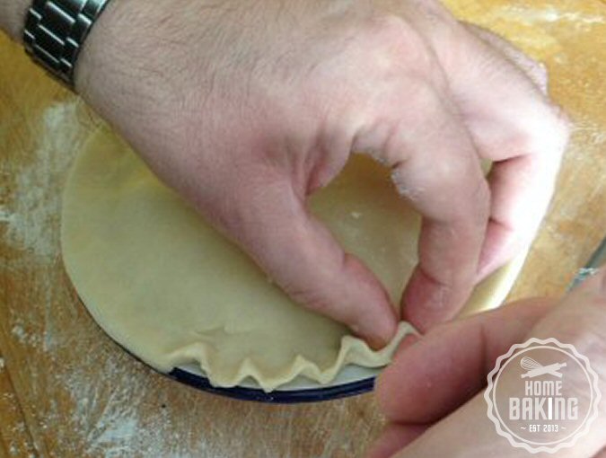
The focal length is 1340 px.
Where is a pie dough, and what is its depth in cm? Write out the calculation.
Pixel: (215, 279)
Endpoints: (65, 251), (496, 304)
Apparent span = √((496 − 65)² + (304 − 251)²) = 434 px
Actual span ≈ 19.0 cm
Distance from the camera = focal length × actual span ÷ apparent span = 1340 × 19.0 ÷ 434 = 58.7 cm
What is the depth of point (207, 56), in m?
0.515
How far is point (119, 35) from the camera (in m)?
0.527
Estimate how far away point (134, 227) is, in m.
0.597
